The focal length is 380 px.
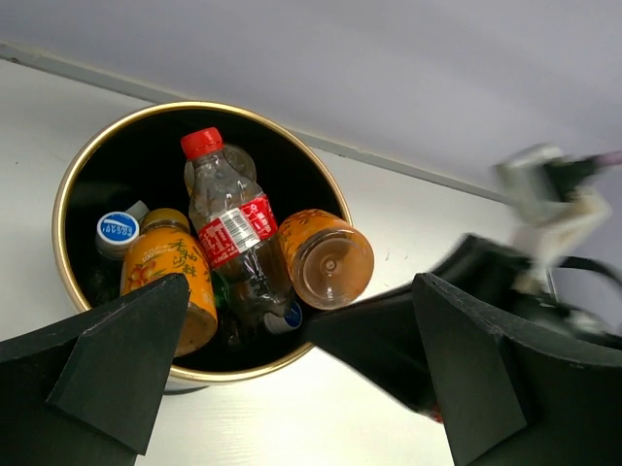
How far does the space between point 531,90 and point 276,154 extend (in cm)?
49.2

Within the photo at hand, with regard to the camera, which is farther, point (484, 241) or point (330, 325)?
point (330, 325)

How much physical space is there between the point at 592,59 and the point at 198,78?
59.2cm

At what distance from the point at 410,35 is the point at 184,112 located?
36.2 centimetres

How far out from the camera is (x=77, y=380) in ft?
0.268

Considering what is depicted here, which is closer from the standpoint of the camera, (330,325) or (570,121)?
(330,325)

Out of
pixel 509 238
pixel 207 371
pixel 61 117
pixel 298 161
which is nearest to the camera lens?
pixel 207 371

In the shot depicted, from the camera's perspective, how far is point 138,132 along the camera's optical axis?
11.83 inches

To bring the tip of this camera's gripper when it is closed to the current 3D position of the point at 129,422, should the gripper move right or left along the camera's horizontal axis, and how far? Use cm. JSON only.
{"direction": "left", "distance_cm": 4.5}

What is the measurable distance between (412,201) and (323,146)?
0.705 feet

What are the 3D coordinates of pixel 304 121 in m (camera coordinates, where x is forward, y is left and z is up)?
(0.684, 0.016, 0.210)

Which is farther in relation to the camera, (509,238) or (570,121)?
(509,238)

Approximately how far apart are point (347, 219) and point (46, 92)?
0.488m

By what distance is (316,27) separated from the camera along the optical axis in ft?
1.671

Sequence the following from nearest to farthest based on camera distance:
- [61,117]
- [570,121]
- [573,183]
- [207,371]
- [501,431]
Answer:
[501,431] → [573,183] → [207,371] → [61,117] → [570,121]

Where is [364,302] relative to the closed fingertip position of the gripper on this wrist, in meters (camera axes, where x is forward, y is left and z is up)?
(0.085, -0.037, -0.023)

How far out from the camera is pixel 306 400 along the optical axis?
1.741 ft

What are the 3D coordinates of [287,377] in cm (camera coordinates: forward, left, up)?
(53.1, 3.7, -19.4)

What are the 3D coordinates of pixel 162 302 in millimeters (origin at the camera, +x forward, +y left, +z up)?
(127, 51, -22)

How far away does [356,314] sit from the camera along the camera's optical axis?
22.3 cm

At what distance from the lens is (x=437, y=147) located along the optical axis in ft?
2.461

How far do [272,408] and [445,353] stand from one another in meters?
0.447

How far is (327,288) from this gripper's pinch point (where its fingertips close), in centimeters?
13.4

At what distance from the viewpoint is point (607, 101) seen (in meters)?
0.632

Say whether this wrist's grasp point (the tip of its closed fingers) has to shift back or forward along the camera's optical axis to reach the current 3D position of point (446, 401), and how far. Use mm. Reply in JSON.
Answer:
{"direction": "back", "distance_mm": 35}

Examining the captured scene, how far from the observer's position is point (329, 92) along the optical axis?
619 mm

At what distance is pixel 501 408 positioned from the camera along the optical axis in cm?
8.1
